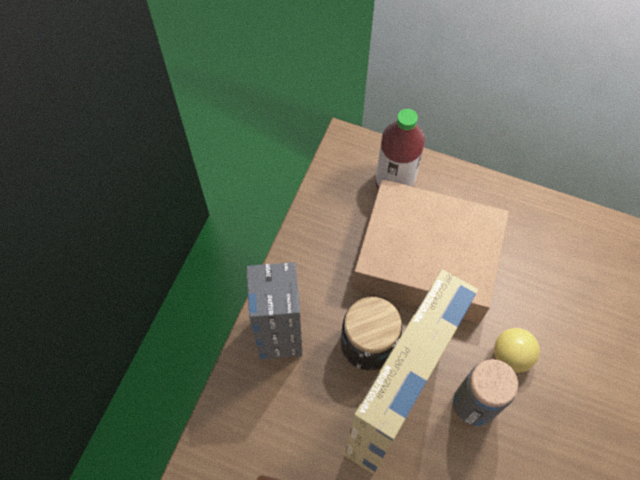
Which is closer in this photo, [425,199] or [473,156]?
[425,199]

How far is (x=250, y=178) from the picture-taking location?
1978 millimetres

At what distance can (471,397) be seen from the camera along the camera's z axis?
0.94 m

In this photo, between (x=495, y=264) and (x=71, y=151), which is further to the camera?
(x=71, y=151)

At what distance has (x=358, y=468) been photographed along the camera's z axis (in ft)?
3.29

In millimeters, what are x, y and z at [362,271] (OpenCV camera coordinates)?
(66, 49, 1061)

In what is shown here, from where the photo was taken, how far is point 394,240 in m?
1.08

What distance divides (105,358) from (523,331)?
97.1 centimetres

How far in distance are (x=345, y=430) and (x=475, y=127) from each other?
0.81 metres

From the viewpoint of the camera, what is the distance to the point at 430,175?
1224 millimetres

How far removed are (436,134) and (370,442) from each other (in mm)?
960

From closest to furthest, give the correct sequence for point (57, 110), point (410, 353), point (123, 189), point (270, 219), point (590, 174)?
point (410, 353) → point (57, 110) → point (123, 189) → point (590, 174) → point (270, 219)

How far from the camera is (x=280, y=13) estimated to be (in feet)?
7.40

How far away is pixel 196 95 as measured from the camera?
2108 mm

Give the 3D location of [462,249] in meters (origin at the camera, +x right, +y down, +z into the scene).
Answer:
(0.224, 0.015, 1.079)

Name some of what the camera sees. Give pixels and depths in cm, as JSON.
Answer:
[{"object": "jar", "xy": [485, 392], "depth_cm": 91.9}]

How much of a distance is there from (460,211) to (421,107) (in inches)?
20.29

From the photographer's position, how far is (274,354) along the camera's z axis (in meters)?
1.05
